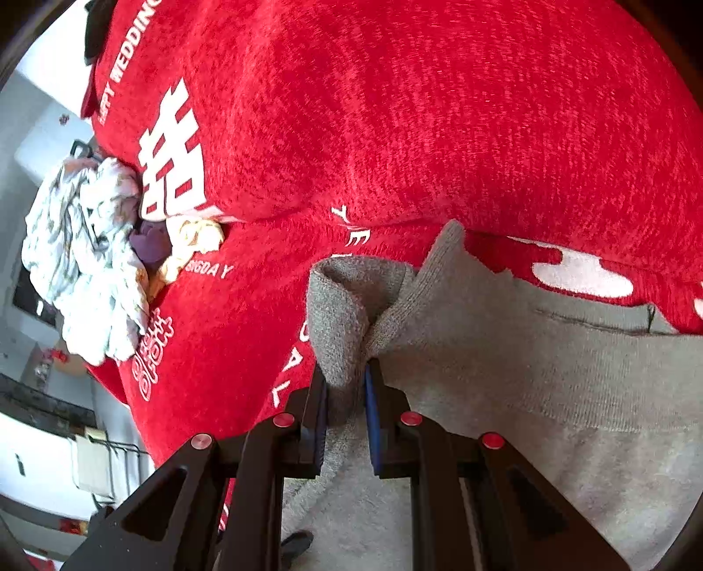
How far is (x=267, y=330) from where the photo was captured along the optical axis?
1.069 feet

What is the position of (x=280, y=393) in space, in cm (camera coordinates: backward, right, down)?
(-26.9, -6.8, 9.9)

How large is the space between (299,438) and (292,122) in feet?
0.716

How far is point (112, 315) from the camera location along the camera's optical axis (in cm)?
46.7

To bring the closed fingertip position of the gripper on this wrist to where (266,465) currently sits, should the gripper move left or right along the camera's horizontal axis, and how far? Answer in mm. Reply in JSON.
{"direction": "left", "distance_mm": 21}

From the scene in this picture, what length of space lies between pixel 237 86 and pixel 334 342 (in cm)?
26.0

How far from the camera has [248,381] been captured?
0.305 metres

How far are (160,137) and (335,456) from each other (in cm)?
52.4

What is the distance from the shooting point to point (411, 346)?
124 mm

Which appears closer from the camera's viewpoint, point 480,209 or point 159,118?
point 480,209

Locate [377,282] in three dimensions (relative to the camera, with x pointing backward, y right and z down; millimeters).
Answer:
(-140, 17, -9)

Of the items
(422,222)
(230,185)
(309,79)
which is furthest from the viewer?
(230,185)

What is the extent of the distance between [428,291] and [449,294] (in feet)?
0.043

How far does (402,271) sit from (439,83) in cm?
11.6

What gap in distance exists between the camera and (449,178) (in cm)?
15.9

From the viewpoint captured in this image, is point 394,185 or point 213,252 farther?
point 213,252

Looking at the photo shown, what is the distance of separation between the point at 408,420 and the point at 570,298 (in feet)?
0.582

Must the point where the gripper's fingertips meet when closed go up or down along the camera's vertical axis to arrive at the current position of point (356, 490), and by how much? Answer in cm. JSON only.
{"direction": "down", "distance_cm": 5.0}

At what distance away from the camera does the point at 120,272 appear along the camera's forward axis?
44.6 cm

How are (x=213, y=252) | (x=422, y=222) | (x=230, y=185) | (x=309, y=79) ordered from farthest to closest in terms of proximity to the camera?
1. (x=213, y=252)
2. (x=230, y=185)
3. (x=422, y=222)
4. (x=309, y=79)

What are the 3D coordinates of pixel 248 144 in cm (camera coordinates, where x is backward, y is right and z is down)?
(-21.5, -9.1, -14.8)

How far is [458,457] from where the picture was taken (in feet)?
0.203

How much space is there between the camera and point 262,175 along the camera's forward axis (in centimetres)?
25.0

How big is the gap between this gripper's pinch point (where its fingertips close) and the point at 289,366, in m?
0.173

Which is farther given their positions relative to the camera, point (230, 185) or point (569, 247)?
point (230, 185)

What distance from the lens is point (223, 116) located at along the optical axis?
227 mm

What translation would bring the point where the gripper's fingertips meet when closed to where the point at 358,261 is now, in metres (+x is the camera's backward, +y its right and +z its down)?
(-0.012, 0.006, -0.057)
